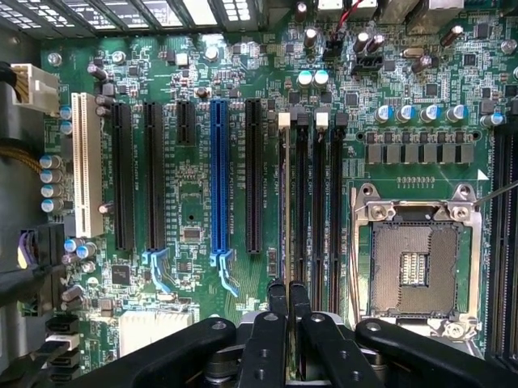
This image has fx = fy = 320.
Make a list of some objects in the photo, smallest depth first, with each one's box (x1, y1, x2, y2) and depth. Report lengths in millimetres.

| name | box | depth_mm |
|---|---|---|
| cylindrical capacitor | [440, 25, 464, 47] | 170 |
| cylindrical capacitor | [366, 34, 385, 53] | 173 |
| cylindrical capacitor | [411, 55, 432, 74] | 173 |
| cylindrical capacitor | [353, 32, 369, 53] | 174 |
| cylindrical capacitor | [480, 112, 504, 128] | 175 |
| cylindrical capacitor | [304, 27, 318, 48] | 176 |
| cylindrical capacitor | [446, 104, 465, 122] | 176 |
| cylindrical capacitor | [419, 104, 439, 123] | 178 |
| cylindrical capacitor | [396, 105, 414, 123] | 178 |
| cylindrical capacitor | [375, 105, 390, 124] | 179 |
| black expansion slot | [245, 99, 263, 254] | 186 |
| cylindrical capacitor | [87, 63, 108, 82] | 192 |
| black expansion slot | [143, 103, 165, 251] | 192 |
| black expansion slot | [112, 103, 134, 251] | 194 |
| cylindrical capacitor | [39, 154, 62, 169] | 194 |
| cylindrical capacitor | [40, 170, 63, 183] | 195 |
| cylindrical capacitor | [40, 184, 64, 198] | 196 |
| white heat sink | [119, 311, 192, 357] | 197 |
| cylindrical capacitor | [76, 242, 97, 259] | 198 |
| cylindrical capacitor | [62, 285, 83, 302] | 203 |

